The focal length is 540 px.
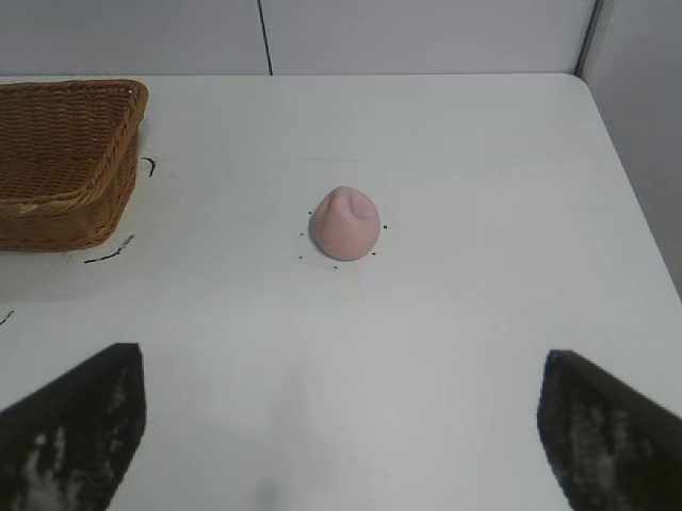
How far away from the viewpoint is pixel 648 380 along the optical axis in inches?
15.13

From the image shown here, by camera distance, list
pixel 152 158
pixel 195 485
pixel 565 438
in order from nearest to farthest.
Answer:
pixel 565 438, pixel 195 485, pixel 152 158

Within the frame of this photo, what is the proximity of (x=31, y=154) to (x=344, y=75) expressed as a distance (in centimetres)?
37.1

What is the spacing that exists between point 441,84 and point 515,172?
188 mm

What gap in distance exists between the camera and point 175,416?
36.9 centimetres

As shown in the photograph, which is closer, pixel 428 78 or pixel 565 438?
pixel 565 438

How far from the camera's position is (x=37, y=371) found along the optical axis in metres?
0.40

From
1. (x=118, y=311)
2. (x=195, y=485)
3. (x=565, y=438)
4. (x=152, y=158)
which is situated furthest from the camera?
(x=152, y=158)

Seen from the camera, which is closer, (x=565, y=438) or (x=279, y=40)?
(x=565, y=438)

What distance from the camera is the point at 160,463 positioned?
0.35m

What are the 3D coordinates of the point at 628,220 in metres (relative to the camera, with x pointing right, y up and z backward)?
(0.258, 0.021, -0.501)

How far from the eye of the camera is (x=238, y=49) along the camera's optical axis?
67.8 centimetres

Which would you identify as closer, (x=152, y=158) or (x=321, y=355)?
(x=321, y=355)

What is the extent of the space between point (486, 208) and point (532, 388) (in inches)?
7.50

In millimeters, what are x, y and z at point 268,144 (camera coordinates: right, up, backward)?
(-83, 109, -596)

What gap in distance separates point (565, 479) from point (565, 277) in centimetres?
36.9

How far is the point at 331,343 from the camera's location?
1.343 ft

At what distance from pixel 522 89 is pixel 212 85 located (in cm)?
38.3

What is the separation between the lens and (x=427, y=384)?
0.38 meters

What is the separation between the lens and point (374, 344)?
40.8cm

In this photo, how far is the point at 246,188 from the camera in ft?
1.78

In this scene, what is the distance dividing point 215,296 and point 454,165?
278 mm

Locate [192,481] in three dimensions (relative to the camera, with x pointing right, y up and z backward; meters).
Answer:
(-0.093, -0.146, -0.338)
